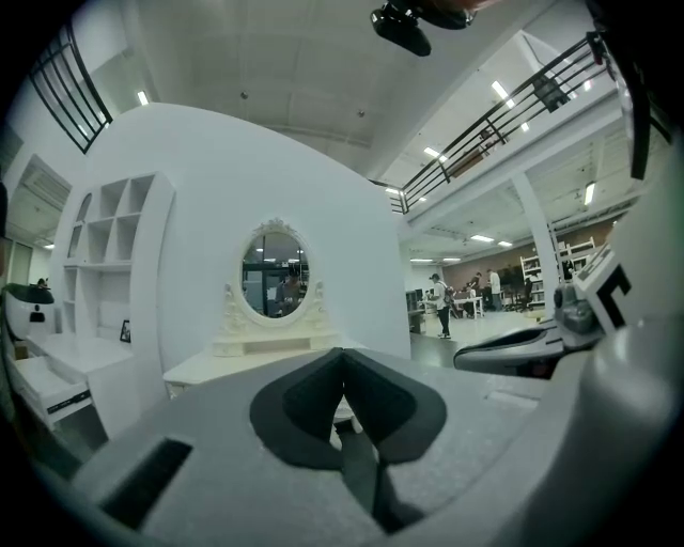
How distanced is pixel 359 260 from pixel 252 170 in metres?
1.11

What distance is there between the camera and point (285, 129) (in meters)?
3.55

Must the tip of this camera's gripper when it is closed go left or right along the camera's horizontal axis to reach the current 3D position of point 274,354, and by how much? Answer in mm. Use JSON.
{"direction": "left", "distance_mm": 367}

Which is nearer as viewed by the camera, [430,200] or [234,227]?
[234,227]

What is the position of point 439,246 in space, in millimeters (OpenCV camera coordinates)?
(3234, -806, 4708)

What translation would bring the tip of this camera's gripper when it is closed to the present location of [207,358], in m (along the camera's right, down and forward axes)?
(-0.694, 0.402, 0.527)

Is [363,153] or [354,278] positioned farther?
[363,153]

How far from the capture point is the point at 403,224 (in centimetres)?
375.2

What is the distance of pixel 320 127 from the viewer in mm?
3680

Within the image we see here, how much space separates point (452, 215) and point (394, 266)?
3.03m

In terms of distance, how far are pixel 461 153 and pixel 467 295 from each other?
4709 mm

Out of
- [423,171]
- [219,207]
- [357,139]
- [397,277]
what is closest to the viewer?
[219,207]

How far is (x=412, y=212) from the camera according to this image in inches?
142.18

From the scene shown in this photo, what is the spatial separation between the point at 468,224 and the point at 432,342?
337.6 centimetres

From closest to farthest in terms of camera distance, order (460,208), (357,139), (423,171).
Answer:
(460,208)
(423,171)
(357,139)

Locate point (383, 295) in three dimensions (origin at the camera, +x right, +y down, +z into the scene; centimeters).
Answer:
(33.7, 19.1, 122.7)

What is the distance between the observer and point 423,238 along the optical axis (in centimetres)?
429.0

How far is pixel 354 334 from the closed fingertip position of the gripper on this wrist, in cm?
104.2

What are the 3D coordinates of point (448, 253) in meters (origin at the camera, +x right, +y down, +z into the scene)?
(3.900, -0.625, 5.151)

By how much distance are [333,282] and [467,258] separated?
6.53 m

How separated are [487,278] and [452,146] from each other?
4.70 meters

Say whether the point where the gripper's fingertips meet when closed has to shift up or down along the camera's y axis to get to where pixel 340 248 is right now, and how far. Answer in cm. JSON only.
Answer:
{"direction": "up", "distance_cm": 22.1}

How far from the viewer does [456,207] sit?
99.91 inches

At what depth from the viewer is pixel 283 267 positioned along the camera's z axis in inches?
41.12

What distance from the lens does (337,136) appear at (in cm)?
399.8

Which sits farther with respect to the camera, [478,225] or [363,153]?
[363,153]

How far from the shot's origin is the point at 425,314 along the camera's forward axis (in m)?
4.50
